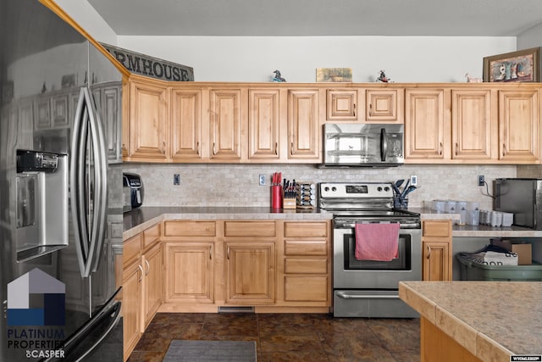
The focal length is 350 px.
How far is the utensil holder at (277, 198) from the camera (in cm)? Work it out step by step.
Opposite edges: (277, 184), (276, 209)
Physical size ≈ 26.7 cm
Size in the image = √((277 - 276)² + (209 - 184)²) = 25 px
Depth = focal length × physical size / size in the image = 350 × 26.7 / 25 = 373.8 cm
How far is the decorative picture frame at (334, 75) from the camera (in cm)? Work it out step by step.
Opposite edges: (315, 74), (352, 74)
Physical size ≈ 39.7 cm
Size in the image = 352 - 315 = 37 px
Depth = focal length × physical size / size in the image = 350 × 39.7 / 37 = 375.5 cm
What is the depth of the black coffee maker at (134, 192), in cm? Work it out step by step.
Opposite edges: (131, 172), (136, 208)
Physical size ≈ 35.0 cm
Size in the image = √((136 - 131)² + (208 - 172)²) = 36 px
Depth = focal length × physical size / size in the image = 350 × 35.0 / 36 = 340.3 cm
